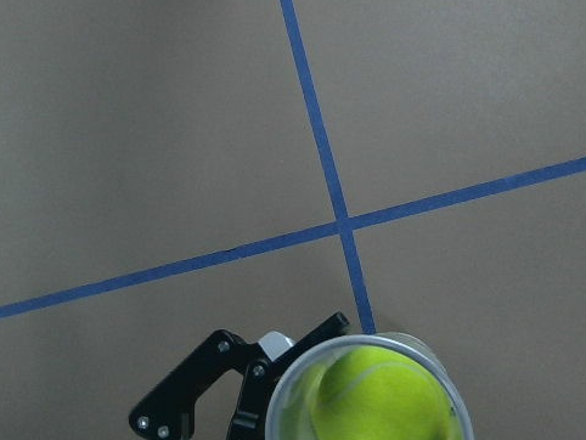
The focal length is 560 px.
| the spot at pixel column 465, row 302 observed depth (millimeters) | 412 |
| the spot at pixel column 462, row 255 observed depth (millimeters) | 418 |
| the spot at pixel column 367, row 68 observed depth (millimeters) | 458 |
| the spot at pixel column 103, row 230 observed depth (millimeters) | 482 |
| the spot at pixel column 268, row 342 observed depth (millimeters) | 265 |
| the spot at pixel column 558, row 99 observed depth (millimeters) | 424 |
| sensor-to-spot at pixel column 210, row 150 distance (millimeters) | 474 |
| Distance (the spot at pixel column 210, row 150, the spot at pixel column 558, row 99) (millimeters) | 272 |
